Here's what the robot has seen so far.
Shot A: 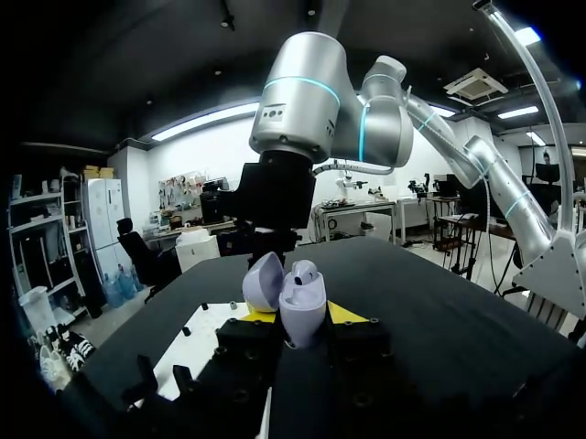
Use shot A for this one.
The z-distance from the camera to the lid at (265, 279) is 0.10 m.
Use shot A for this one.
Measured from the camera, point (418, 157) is 2.96 m away.
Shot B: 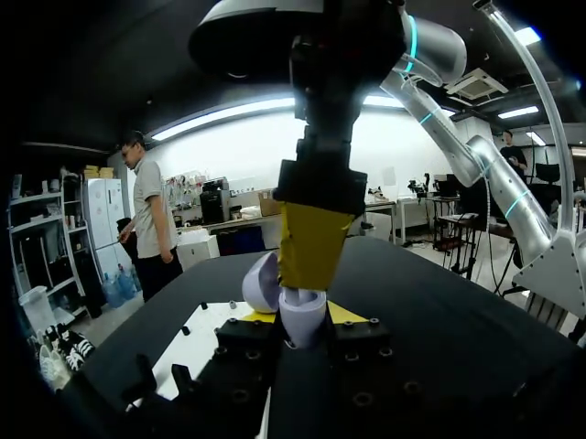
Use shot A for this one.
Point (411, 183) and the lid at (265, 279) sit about 3.21 m from each other.
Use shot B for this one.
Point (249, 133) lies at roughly 2.87 m from the camera.
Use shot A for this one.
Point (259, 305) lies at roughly 0.10 m from the camera.
